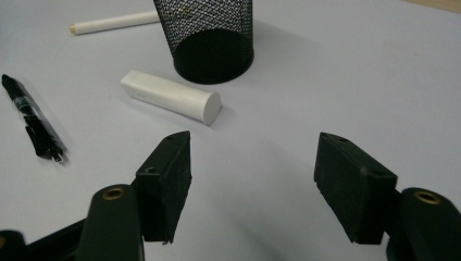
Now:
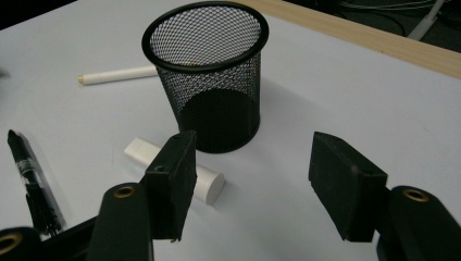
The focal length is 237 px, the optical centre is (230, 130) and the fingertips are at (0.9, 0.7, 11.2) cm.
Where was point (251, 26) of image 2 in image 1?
out of view
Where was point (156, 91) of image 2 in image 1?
[150, 37]
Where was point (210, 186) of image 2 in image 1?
[205, 104]
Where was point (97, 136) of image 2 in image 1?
[92, 77]
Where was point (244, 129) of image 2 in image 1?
[238, 62]
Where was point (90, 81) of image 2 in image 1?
[82, 30]
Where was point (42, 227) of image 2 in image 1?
[44, 150]
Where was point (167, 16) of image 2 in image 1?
out of view
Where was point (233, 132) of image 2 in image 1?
[227, 65]
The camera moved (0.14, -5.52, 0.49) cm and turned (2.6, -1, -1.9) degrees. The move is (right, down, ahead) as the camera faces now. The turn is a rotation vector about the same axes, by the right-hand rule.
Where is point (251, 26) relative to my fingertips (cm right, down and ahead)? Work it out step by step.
Match in image 1: out of view, so can't triangulate
Depth ~ 18.6 cm
Right of the camera = (x - centre x) * depth / focal length = (251 - 230) * 18.6 / 237 = 1.6 cm
Down from the camera = (y - centre y) * depth / focal length = (26 - 130) * 18.6 / 237 = -8.2 cm
From the fingertips = (right, down, depth) - fingertips = (1.6, -8.2, 18.6) - (0.9, 0.7, 11.2) = (0.7, -8.9, 7.4) cm
Is that point where the fingertips would close? no
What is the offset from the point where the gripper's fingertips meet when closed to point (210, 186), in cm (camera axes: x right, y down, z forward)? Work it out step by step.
Match in image 1: (205, 104)
Lens distortion: small
With the camera's turn undone = (205, 104) rotated by (-2.6, 1, 1.9) degrees = (210, 114)
Disparity in y = 114 - 186 = -72 px
Pixels from centre = 114 - 130 = -16 px
Depth = (focal length * move down - pixels from centre * move ahead) / disparity = (237 * (-5.52) - (-16) * 0.49) / (-72) = (-1308.24 - (-7.84)) / (-72) = -1300.4 / (-72) = 18.1 cm
Right of the camera = (x - centre x) * depth / focal length = (210 - 230) * 18.1 / 237 = -1.5 cm
Down from the camera = (y - centre y) * depth / focal length = (186 - 130) * 18.1 / 237 = 4.3 cm
From the fingertips = (right, down, depth) - fingertips = (-1.5, 4.3, 18.1) - (0.9, 0.7, 11.2) = (-2.4, 3.6, 6.9) cm
Is that point where the fingertips would close? no
